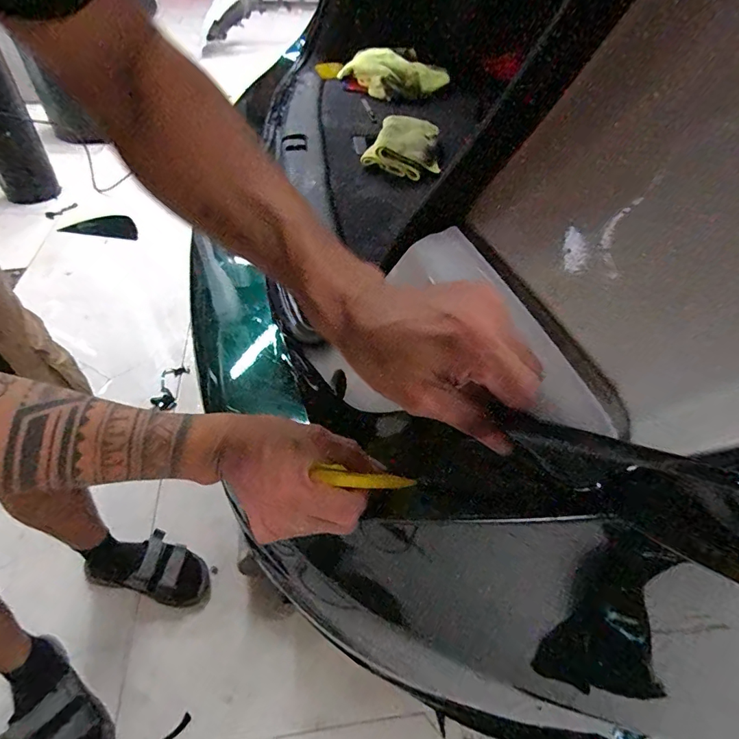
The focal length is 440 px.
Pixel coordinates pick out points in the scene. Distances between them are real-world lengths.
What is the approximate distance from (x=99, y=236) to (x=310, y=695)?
68.52 inches

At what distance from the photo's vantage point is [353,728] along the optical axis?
79.6 centimetres

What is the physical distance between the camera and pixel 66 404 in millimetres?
272

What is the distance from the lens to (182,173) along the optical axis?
9.93 inches

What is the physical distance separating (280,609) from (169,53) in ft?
3.088

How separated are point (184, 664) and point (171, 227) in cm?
165.8

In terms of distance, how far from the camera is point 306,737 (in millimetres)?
778

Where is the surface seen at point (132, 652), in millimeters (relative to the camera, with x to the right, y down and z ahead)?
(-444, 529, 830)

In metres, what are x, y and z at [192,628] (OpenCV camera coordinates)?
(-0.346, 0.508, 0.870)

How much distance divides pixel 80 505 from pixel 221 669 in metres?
0.404

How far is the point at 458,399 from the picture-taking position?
0.736ft

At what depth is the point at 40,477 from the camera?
263 mm

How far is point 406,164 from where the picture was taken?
750mm

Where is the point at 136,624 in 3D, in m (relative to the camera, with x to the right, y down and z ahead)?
(-0.453, 0.495, 0.858)

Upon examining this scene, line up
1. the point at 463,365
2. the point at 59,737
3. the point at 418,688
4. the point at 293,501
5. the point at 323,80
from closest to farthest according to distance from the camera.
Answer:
1. the point at 463,365
2. the point at 293,501
3. the point at 418,688
4. the point at 59,737
5. the point at 323,80

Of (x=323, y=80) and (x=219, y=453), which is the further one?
(x=323, y=80)

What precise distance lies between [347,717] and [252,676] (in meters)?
0.189

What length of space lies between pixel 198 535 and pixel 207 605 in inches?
5.35

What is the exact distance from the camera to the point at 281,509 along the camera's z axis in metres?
0.272

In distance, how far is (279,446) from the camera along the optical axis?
291 mm

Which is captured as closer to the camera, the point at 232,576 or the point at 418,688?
the point at 418,688

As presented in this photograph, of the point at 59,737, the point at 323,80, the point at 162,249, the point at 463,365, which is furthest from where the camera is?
the point at 162,249

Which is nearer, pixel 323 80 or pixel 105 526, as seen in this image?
pixel 105 526
